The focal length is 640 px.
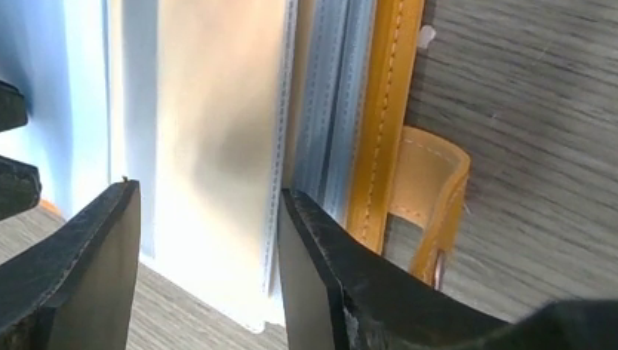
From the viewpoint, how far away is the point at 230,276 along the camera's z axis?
17.0cm

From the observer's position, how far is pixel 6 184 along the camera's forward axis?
163 millimetres

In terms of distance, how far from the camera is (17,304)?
7.6cm

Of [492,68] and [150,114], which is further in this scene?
[150,114]

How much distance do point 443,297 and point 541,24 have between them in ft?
0.207

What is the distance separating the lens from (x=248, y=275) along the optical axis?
16.7 cm

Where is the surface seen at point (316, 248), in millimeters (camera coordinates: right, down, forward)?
(1, 12, 104)

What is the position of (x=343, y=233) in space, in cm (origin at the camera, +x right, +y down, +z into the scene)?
(0.5, 1.0, 11.2)

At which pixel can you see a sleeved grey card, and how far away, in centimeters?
[212,82], 14.7 centimeters

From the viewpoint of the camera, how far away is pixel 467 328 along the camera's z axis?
0.074 m

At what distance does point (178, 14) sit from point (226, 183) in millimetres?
42

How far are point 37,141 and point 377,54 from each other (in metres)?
0.117

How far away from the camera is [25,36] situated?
0.178m

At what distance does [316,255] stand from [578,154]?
2.38 inches

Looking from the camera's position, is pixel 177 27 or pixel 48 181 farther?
pixel 48 181

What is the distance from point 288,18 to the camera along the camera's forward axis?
0.132m

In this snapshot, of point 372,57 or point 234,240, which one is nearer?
point 372,57

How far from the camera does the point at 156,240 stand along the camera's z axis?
0.177 metres
